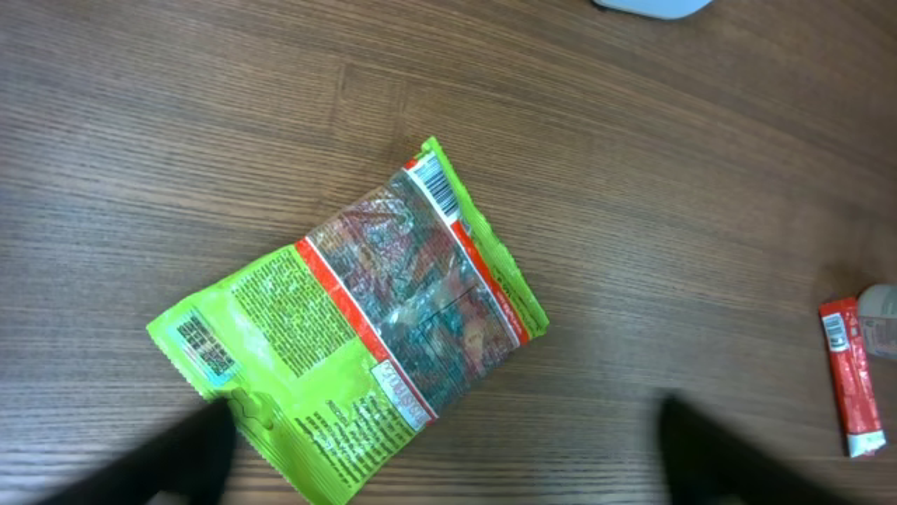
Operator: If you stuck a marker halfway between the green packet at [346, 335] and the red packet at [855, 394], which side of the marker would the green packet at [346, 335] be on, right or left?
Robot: Left.
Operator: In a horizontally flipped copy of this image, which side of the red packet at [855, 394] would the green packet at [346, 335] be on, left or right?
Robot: Right.
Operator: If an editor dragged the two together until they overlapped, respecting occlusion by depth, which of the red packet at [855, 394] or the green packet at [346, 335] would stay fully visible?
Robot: The green packet.
